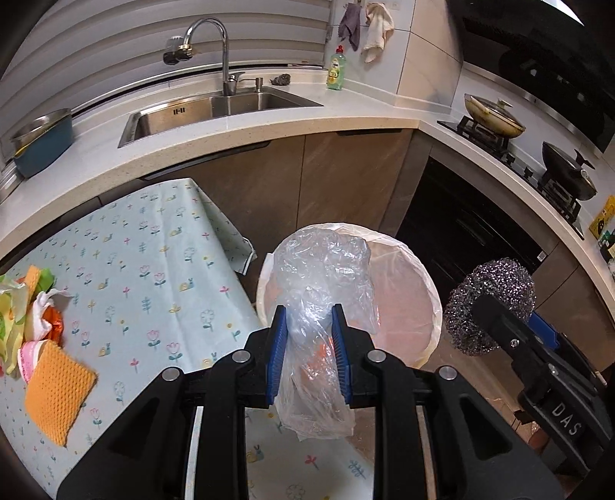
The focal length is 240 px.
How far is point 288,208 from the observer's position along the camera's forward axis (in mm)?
699

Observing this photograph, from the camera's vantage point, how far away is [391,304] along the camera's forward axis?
1.321ft

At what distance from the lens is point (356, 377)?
0.070m

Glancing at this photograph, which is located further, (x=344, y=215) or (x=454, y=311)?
(x=344, y=215)

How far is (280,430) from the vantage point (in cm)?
16.0

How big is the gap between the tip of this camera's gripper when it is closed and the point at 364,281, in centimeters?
3.6

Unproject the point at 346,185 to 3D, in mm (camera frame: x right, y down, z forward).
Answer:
(131, -220, 782)

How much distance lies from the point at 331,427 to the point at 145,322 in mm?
218

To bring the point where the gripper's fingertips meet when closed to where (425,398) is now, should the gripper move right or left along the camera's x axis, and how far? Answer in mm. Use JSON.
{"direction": "right", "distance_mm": 39}

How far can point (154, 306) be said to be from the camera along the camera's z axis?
0.736 feet

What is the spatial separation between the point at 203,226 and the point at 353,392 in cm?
31.2

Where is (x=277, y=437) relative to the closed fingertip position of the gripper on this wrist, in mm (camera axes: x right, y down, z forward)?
(-26, 127, 24)

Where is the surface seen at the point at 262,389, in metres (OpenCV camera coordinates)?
(-0.015, 0.044, 0.065)

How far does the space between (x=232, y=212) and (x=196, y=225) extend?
281mm

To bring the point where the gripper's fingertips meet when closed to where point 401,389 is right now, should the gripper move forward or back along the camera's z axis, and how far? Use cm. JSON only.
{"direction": "back", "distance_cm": 7.2}

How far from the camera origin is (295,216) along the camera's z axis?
745 mm

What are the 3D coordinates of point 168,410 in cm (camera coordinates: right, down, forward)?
(-4.0, 4.5, 4.7)

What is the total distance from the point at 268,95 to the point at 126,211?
2.341ft

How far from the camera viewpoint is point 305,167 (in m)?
0.625

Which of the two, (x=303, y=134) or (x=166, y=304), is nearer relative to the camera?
(x=166, y=304)

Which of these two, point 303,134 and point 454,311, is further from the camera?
point 303,134

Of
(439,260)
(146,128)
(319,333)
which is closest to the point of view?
(319,333)

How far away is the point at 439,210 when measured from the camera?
84.7 cm

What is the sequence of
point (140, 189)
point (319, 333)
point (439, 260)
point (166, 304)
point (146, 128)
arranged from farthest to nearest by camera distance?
1. point (439, 260)
2. point (146, 128)
3. point (140, 189)
4. point (166, 304)
5. point (319, 333)

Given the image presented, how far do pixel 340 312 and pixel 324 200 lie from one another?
69.0cm

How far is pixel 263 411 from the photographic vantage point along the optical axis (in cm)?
17.0

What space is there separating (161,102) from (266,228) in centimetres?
67.8
